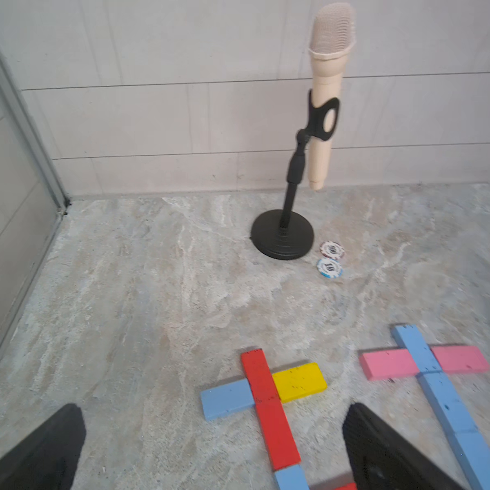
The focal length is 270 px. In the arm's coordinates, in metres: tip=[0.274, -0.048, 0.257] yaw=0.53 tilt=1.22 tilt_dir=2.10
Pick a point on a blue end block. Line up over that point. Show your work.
Blue end block: pixel (227, 399)
Where the gripper would land: (217, 488)
Gap right in the image ≈ 0.013 m
Gap up in the image ≈ 0.075 m
Image right, in the arm's axes = (cos(yaw), sin(yaw)) = (cos(0.53), sin(0.53)) = (0.863, 0.506)
Image up, in the arm's axes = (-sin(yaw), cos(yaw)) = (-0.506, 0.863)
Move = gap right * image right + gap up * image up = 0.013 * (0.863, 0.506) + 0.075 * (-0.506, 0.863) = (-0.027, 0.071) m
Target = tip + move = (0.274, -0.048) + (-0.027, 0.071) = (0.247, 0.023) m
Distance to move = sqrt((-0.027)^2 + 0.071^2) = 0.076 m
Lined up already (within 0.02 m)? 0.076 >= 0.02, so no
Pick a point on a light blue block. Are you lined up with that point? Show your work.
Light blue block: pixel (453, 415)
Where the gripper would land: (217, 488)
Gap right in the image ≈ 0.270 m
Gap up in the image ≈ 0.056 m
Image right, in the arm's axes = (cos(yaw), sin(yaw)) = (cos(0.53), sin(0.53)) = (0.863, 0.506)
Image up, in the arm's axes = (-sin(yaw), cos(yaw)) = (-0.506, 0.863)
Move = gap right * image right + gap up * image up = 0.270 * (0.863, 0.506) + 0.056 * (-0.506, 0.863) = (0.205, 0.185) m
Target = tip + move = (0.274, -0.048) + (0.205, 0.185) = (0.479, 0.137) m
Distance to move = sqrt(0.205^2 + 0.185^2) = 0.276 m
Lined up (within 0.02 m)? 0.276 >= 0.02, so no
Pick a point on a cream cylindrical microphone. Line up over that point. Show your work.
Cream cylindrical microphone: pixel (333, 24)
Where the gripper would land: (217, 488)
Gap right in the image ≈ 0.130 m
Gap up in the image ≈ 0.338 m
Image right, in the arm's axes = (cos(yaw), sin(yaw)) = (cos(0.53), sin(0.53)) = (0.863, 0.506)
Image up, in the arm's axes = (-sin(yaw), cos(yaw)) = (-0.506, 0.863)
Move = gap right * image right + gap up * image up = 0.130 * (0.863, 0.506) + 0.338 * (-0.506, 0.863) = (-0.059, 0.357) m
Target = tip + move = (0.274, -0.048) + (-0.059, 0.357) = (0.215, 0.309) m
Distance to move = sqrt((-0.059)^2 + 0.357^2) = 0.362 m
Lined up already (within 0.02 m)? 0.362 >= 0.02, so no
